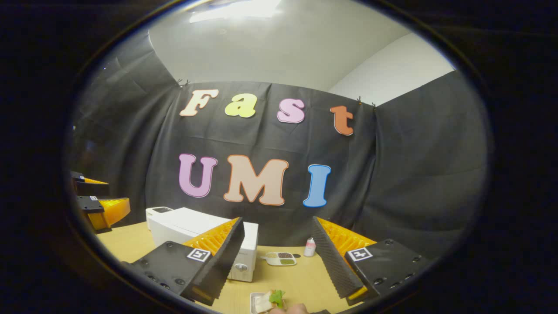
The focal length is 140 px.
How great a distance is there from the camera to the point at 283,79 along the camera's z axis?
1998 mm

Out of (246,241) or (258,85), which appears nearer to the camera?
(246,241)

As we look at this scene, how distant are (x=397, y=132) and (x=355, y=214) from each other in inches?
30.79

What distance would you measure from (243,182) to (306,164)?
0.42 m

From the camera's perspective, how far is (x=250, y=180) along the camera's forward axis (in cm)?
82.4

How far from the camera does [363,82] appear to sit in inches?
53.33

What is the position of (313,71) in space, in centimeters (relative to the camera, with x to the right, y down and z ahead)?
(54.3, -160.1, 176.8)

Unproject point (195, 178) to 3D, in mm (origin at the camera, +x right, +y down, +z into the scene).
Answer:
(-539, 136, 775)

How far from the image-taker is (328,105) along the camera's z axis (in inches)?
40.49

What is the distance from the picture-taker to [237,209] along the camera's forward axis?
77.5 cm

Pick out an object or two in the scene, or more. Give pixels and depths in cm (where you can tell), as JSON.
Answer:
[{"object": "small divided dish", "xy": [281, 258], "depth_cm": 57.7}, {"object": "round knob", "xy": [240, 267]}, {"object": "food", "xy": [268, 301]}]

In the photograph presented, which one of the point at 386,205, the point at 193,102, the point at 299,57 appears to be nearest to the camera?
the point at 386,205

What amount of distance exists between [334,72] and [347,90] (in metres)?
0.43

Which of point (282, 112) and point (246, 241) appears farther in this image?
point (282, 112)

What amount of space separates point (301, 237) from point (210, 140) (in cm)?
94.2

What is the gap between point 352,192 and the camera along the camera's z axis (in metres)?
0.89

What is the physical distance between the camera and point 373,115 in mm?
1062

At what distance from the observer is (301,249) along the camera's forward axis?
71.4 centimetres
